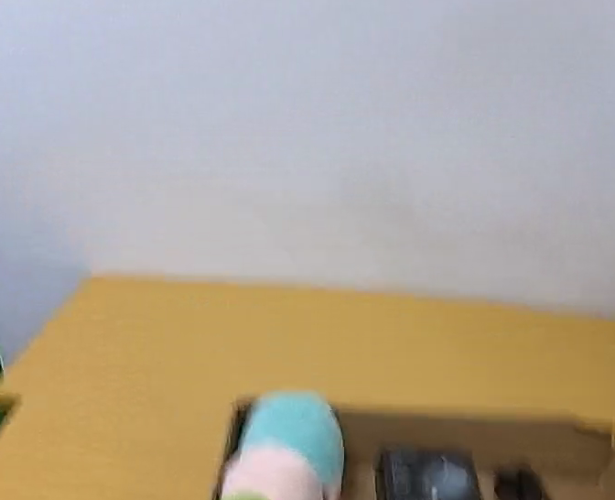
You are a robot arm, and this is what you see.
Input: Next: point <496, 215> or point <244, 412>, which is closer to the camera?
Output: point <244, 412>
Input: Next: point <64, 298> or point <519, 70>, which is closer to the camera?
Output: point <519, 70>
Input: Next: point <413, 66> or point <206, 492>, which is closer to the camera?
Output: point <206, 492>
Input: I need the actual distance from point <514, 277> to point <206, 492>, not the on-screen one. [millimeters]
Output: 698 mm
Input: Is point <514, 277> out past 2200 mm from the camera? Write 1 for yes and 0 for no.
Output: 0
